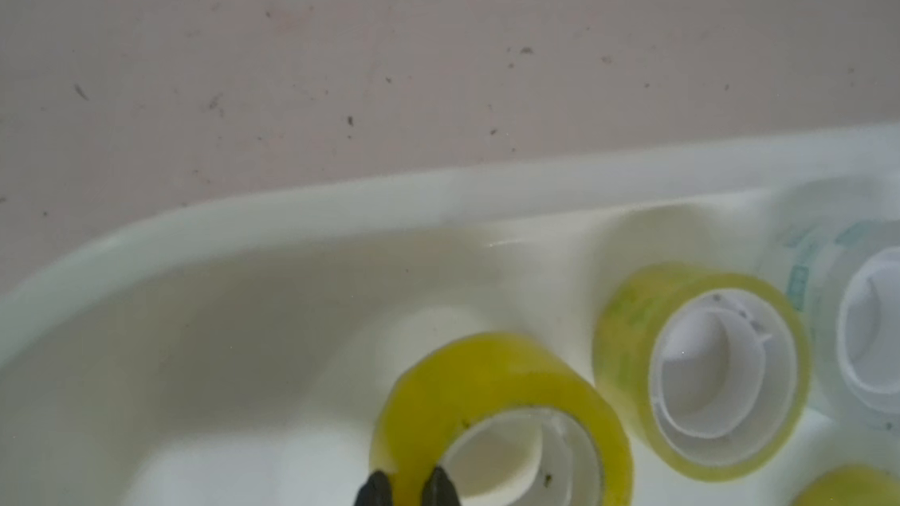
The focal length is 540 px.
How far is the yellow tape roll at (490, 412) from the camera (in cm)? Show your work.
Actual span ~ 4.4 cm
Edge pixels: (393, 502), (629, 450)
Span in pixels = sqrt((629 - 393)**2 + (502 - 450)**2) = 242 px
Depth = focal length * actual span / span in pixels = 540 * 4.4 / 242 = 9.8 cm
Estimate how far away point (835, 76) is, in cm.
13.5
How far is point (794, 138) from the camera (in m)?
0.134
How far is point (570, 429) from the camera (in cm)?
10.0
